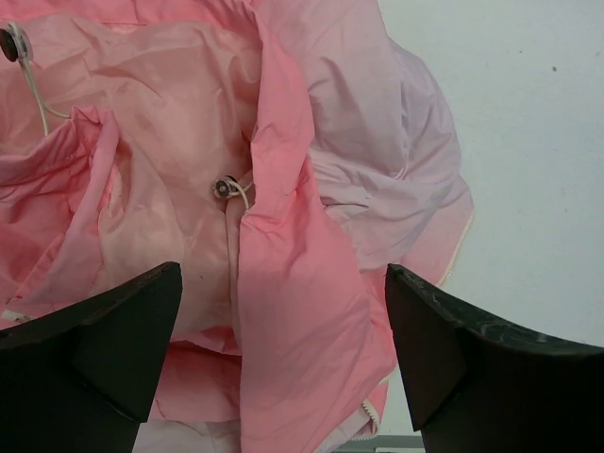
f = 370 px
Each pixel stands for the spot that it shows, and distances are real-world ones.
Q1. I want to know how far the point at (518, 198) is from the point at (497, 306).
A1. Approximately 5.4 in.

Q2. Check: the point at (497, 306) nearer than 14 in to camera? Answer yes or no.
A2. No.

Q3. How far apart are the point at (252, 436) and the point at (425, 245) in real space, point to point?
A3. Approximately 9.8 in.

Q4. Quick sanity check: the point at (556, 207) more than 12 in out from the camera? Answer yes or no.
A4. Yes.

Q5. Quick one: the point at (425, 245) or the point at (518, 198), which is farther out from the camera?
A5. The point at (518, 198).

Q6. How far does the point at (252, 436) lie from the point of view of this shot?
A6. Approximately 10.3 in.

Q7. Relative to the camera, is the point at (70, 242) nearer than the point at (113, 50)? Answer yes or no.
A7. Yes.

